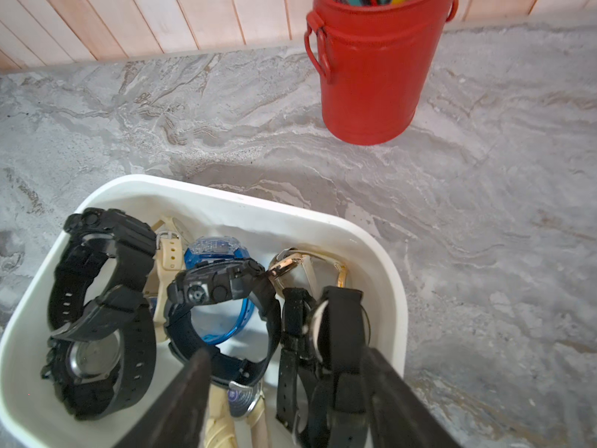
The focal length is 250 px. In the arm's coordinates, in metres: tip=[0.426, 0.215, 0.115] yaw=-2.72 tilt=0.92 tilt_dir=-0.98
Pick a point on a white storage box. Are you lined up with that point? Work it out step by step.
White storage box: pixel (271, 226)
Spot straight below the gripper: (310, 358)
Offset right in the image ≈ -0.025 m
Offset up in the image ≈ 0.079 m
Image right, in the arm's axes = (cos(yaw), sin(yaw)) = (cos(-2.72), sin(-2.72)) = (-0.912, -0.409)
Image up, in the arm's axes = (-sin(yaw), cos(yaw)) = (0.409, -0.912)
Move = offset right × image right + offset up × image up = -0.025 × (-0.912, -0.409) + 0.079 × (0.409, -0.912) = (0.055, -0.062) m
New position = tip + move = (0.426, 0.215) + (0.055, -0.062) = (0.481, 0.153) m
Distance to move = √(0.055² + (-0.062)²) = 0.083 m
Lined up (within 0.02 m)? 0.083 ≥ 0.02, so no
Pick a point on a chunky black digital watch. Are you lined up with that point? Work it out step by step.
Chunky black digital watch: pixel (95, 394)
Spot straight below the gripper: (310, 358)
Offset right in the image ≈ -0.143 m
Offset up in the image ≈ -0.023 m
Image right, in the arm's axes = (cos(yaw), sin(yaw)) = (cos(-2.72), sin(-2.72)) = (-0.912, -0.409)
Image up, in the arm's axes = (-sin(yaw), cos(yaw)) = (0.409, -0.912)
Move = offset right × image right + offset up × image up = -0.143 × (-0.912, -0.409) + (-0.023) × (0.409, -0.912) = (0.121, 0.079) m
New position = tip + move = (0.426, 0.215) + (0.121, 0.079) = (0.547, 0.294) m
Distance to move = √(0.121² + 0.079²) = 0.145 m
Lined up (within 0.02 m)? 0.145 ≥ 0.02, so no
